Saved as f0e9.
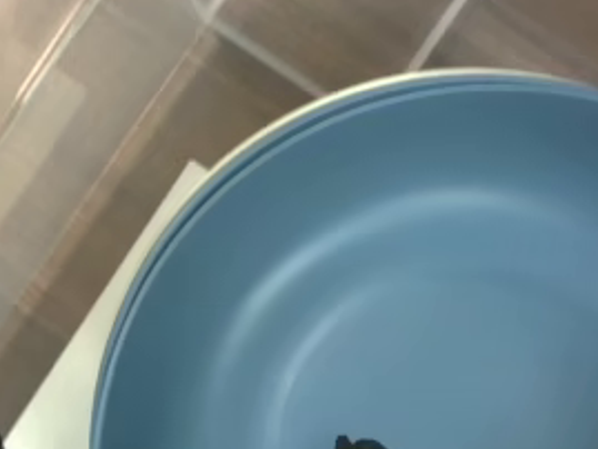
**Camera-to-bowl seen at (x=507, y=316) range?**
~0.233 m

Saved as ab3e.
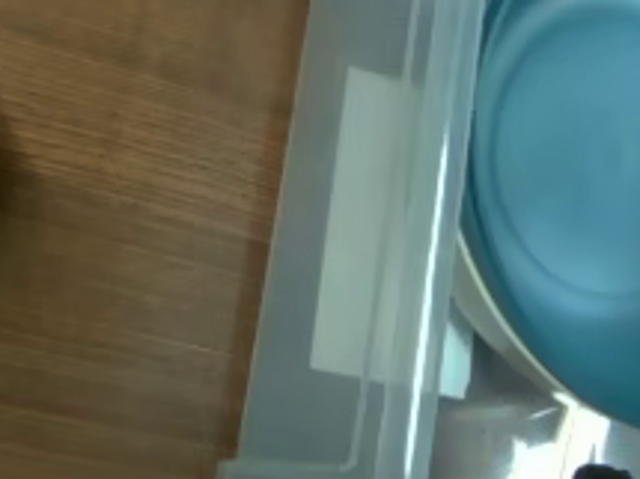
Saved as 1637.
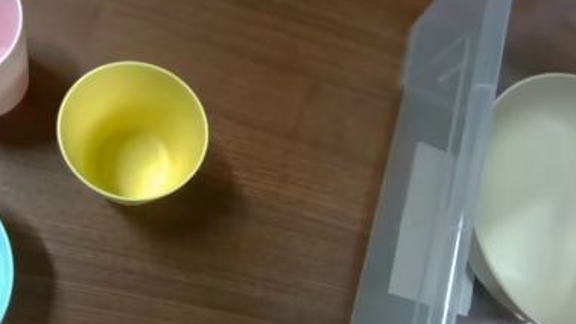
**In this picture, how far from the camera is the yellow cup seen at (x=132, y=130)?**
~0.328 m

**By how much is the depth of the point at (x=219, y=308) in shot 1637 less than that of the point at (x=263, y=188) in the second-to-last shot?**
0.055 m

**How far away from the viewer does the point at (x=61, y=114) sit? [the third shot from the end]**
~0.245 m

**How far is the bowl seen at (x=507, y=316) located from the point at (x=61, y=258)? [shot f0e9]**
~0.148 m

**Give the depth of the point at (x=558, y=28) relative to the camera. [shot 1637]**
~0.356 m

